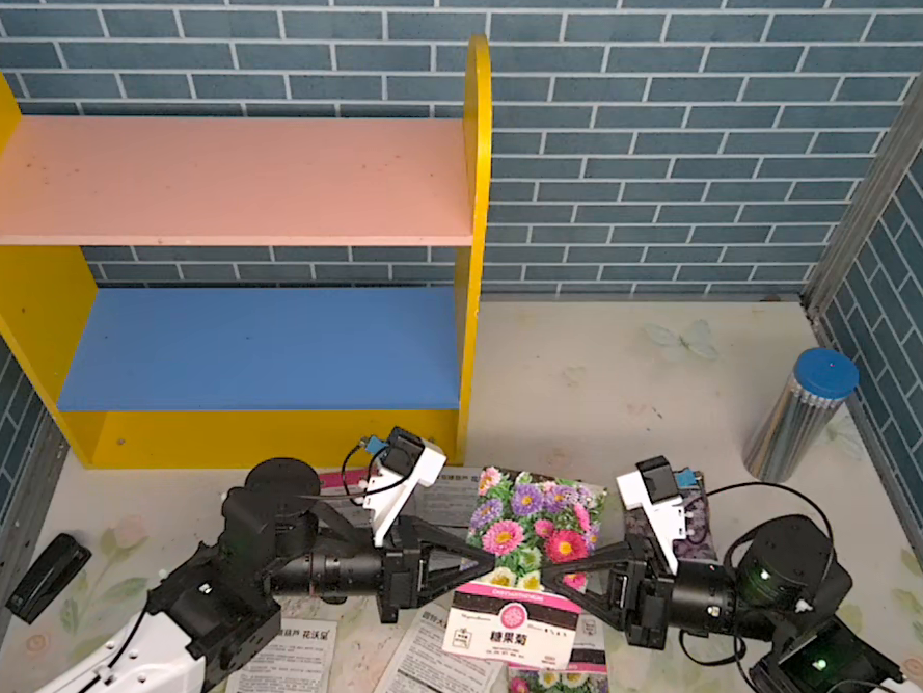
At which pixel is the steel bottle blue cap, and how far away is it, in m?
(805, 404), 0.901 m
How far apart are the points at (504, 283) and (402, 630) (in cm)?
59.5
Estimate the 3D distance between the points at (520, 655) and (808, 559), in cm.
25.4
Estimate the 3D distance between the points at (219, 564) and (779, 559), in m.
0.431
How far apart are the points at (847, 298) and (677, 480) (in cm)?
75.7
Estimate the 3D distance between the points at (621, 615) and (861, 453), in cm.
61.7
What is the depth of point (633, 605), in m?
0.637
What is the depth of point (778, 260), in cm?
123.1
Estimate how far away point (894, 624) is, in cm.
90.8
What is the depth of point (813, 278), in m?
1.246
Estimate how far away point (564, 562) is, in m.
0.668
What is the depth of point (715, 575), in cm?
63.9
